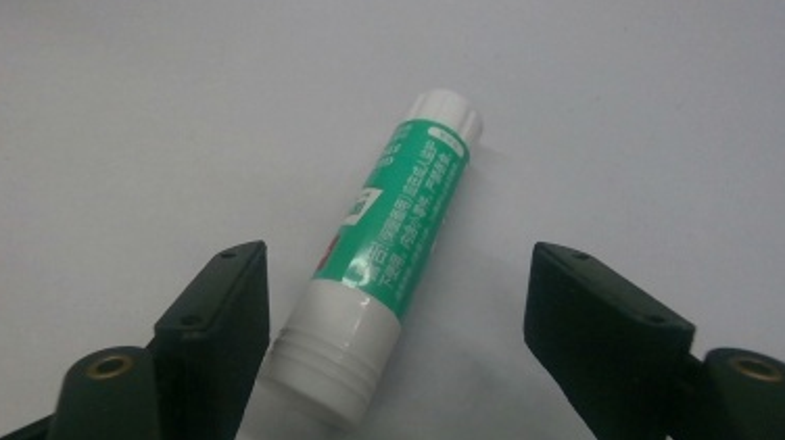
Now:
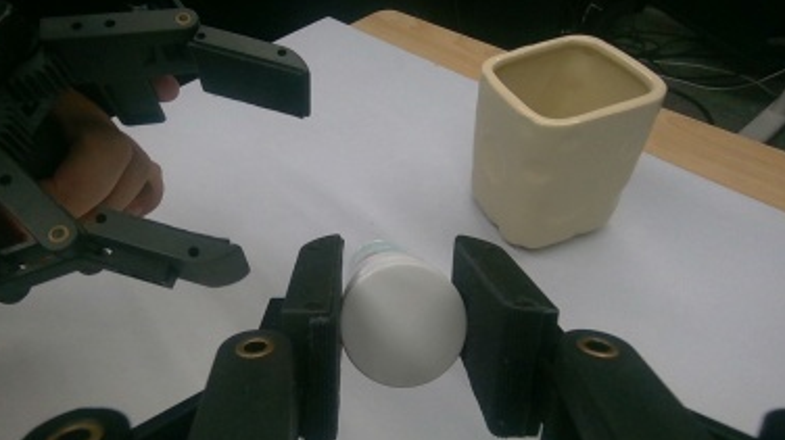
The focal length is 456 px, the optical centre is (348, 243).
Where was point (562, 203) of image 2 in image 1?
out of view
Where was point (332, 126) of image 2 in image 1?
out of view
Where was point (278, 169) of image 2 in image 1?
out of view
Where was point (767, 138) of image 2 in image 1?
out of view
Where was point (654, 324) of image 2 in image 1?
out of view
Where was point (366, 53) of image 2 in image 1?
out of view
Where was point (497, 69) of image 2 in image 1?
out of view
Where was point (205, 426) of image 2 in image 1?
on the gripper
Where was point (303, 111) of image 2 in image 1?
moved
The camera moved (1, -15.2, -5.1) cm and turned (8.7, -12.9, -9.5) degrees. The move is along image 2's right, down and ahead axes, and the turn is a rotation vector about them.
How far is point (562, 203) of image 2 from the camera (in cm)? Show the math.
In image 1: out of view, so can't triangulate
Depth ≈ 27.5 cm
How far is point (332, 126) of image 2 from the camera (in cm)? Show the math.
In image 1: out of view, so can't triangulate
Depth ≈ 44.1 cm
